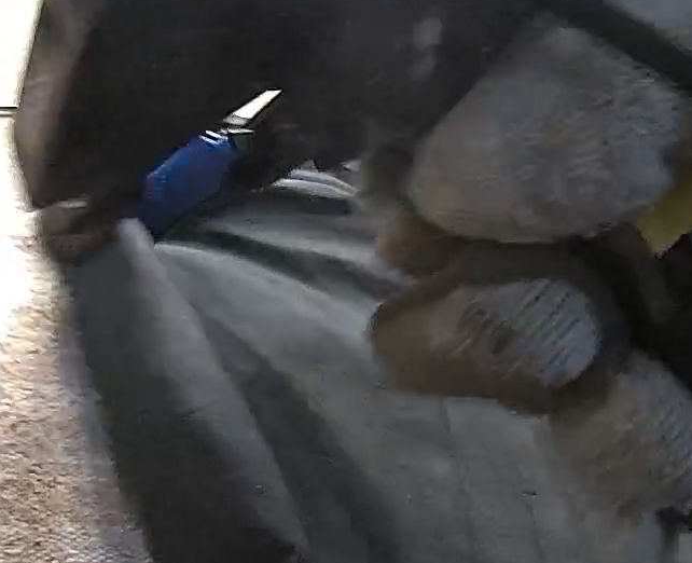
From this vantage point, how far off is the point at (x=67, y=239)? Around 188 millimetres.
Tell me the distance from the viewpoint to the point at (x=3, y=59). Roughly 271 millimetres.
The point at (x=15, y=315): how much farther than the point at (x=656, y=509)? Approximately 101 millimetres.
Next: the point at (x=632, y=513) or the point at (x=29, y=342), which is closer to the camera? the point at (x=632, y=513)
What is the direct line distance between the point at (x=15, y=315) and the point at (x=3, y=59)? I get 174 millimetres.
How far is the point at (x=656, y=509) located from the point at (x=632, y=513)? approx 3 millimetres
